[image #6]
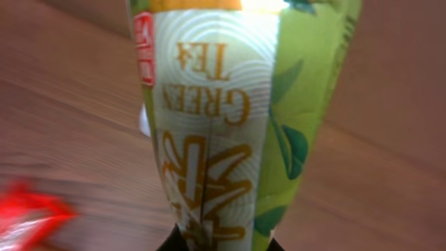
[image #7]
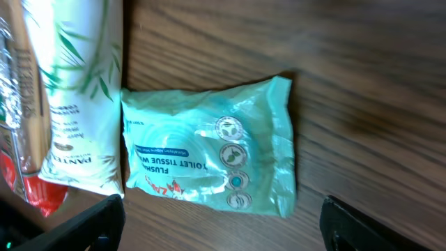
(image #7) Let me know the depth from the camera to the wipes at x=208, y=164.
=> ~12.6 cm
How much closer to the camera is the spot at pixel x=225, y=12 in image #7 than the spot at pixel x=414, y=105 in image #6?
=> 38.3 cm
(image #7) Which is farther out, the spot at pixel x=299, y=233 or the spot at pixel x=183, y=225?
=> The spot at pixel x=183, y=225
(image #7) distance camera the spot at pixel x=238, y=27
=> ~11.7 cm
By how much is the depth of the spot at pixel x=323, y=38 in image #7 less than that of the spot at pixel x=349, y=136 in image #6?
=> 35.2 cm
